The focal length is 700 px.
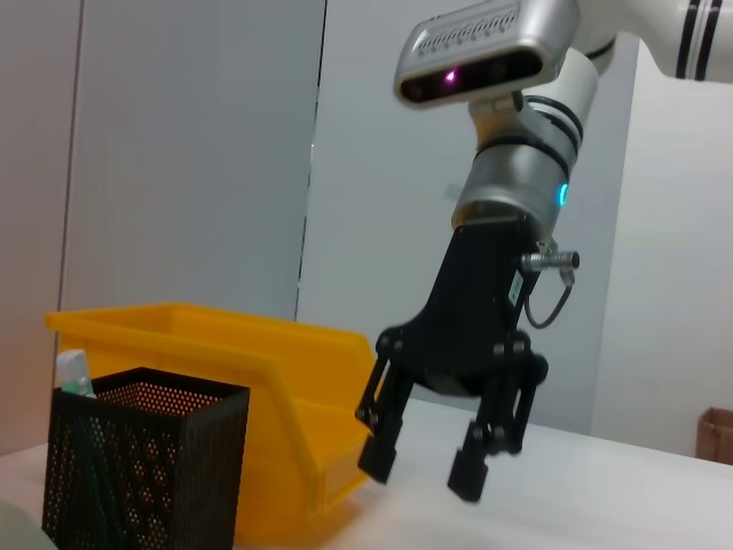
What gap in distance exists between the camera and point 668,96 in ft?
8.234

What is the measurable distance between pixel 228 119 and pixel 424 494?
0.444 meters

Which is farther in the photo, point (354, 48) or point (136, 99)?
point (354, 48)

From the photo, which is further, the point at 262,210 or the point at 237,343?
the point at 262,210

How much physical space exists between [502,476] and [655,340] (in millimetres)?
2219

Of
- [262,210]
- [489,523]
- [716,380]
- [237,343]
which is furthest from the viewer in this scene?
[716,380]

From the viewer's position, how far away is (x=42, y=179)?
546mm

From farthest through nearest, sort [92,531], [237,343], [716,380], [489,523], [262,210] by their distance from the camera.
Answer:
[716,380]
[262,210]
[237,343]
[489,523]
[92,531]

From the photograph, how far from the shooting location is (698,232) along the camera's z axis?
253.8cm

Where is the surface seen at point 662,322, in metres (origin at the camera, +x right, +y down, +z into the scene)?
(1.120, 0.165, 2.598)

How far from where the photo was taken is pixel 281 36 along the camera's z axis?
33.17 inches

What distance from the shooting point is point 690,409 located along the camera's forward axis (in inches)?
101.33

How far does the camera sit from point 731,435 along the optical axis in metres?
2.280

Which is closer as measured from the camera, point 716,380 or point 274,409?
point 274,409

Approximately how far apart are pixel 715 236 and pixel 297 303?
82.30 inches

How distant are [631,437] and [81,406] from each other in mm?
2602

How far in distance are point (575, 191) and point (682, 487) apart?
1.297 feet

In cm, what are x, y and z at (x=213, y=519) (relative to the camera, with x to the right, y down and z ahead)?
(-7.5, 12.4, 36.1)

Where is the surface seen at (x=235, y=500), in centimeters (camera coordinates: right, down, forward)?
(-6.7, 12.1, 38.3)

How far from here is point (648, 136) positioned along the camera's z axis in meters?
2.542

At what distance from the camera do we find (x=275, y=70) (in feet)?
2.751

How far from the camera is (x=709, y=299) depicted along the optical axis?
2.555m

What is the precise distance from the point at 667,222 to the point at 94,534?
257.4cm
